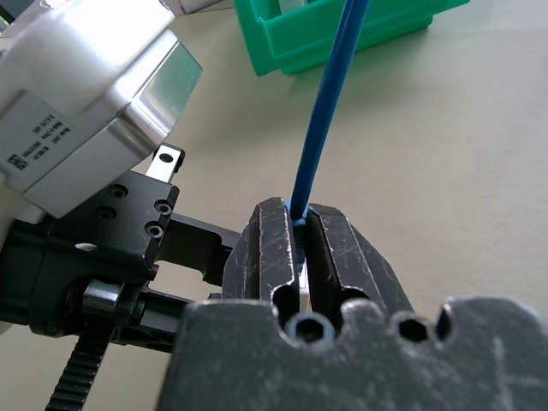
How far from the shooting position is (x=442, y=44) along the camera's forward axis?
188mm

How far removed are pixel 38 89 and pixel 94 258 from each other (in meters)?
0.04

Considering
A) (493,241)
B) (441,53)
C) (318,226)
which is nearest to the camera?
(318,226)

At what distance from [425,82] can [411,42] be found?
0.121ft

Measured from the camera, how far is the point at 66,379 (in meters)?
0.09

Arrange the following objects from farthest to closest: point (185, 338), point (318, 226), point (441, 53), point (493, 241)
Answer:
point (441, 53)
point (493, 241)
point (318, 226)
point (185, 338)

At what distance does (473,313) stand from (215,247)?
0.315 ft

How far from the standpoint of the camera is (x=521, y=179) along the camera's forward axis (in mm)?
136

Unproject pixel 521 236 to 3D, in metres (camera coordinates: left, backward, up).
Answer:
(-0.097, -0.126, -0.011)

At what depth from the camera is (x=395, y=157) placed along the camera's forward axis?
0.17 meters

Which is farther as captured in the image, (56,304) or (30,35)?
(56,304)

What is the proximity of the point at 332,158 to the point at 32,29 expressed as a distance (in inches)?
5.64

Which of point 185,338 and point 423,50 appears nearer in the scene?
point 185,338

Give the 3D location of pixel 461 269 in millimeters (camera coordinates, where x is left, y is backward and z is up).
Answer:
(-75, -129, -24)

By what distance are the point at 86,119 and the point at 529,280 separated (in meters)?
0.15

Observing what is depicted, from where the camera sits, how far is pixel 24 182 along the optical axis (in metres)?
0.07

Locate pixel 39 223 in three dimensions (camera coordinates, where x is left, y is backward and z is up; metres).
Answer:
(0.057, -0.084, -0.004)

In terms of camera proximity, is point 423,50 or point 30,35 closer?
point 30,35

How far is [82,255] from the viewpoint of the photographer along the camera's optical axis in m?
0.09

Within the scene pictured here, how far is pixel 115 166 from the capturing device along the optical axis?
73mm

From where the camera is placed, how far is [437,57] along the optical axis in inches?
7.28

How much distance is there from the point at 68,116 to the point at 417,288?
129 mm

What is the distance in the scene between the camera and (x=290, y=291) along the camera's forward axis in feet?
0.21
